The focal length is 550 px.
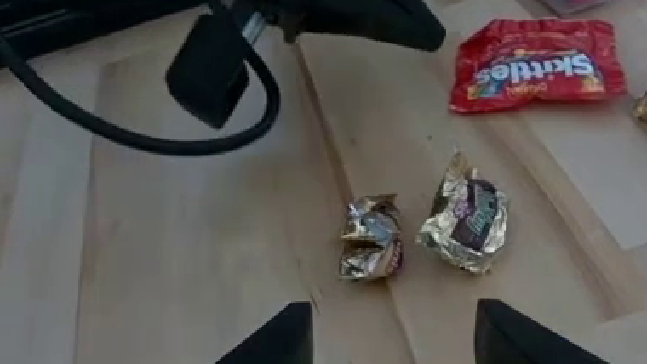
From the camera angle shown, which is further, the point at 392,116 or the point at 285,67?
the point at 285,67

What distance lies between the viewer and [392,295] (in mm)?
223

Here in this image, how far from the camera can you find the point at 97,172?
316 millimetres

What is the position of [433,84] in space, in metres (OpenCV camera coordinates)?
(0.061, -0.053, 0.310)

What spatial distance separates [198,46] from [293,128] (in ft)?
0.258

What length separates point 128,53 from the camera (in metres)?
0.403

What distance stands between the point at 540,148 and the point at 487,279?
78mm

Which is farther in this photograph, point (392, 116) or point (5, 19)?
point (5, 19)

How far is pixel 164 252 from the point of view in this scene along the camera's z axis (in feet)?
0.868

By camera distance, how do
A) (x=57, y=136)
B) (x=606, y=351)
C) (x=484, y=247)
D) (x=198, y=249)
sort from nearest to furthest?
(x=606, y=351) < (x=484, y=247) < (x=198, y=249) < (x=57, y=136)

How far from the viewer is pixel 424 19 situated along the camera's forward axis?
0.904ft

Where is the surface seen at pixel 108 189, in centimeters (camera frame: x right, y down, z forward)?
(-11.8, 0.5, 30.5)

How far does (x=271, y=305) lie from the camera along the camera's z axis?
23.1cm

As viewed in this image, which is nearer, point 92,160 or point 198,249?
point 198,249

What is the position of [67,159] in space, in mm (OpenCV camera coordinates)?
(-153, -13, 331)

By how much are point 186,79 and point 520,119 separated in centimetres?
16.1

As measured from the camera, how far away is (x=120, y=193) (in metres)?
0.301

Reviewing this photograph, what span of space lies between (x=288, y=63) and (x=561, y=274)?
212 millimetres

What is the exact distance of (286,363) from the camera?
76 millimetres

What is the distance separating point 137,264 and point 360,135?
0.129 metres

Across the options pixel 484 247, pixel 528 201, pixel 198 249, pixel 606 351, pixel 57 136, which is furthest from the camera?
pixel 57 136

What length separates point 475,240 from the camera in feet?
0.708

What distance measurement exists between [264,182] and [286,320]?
0.193 meters
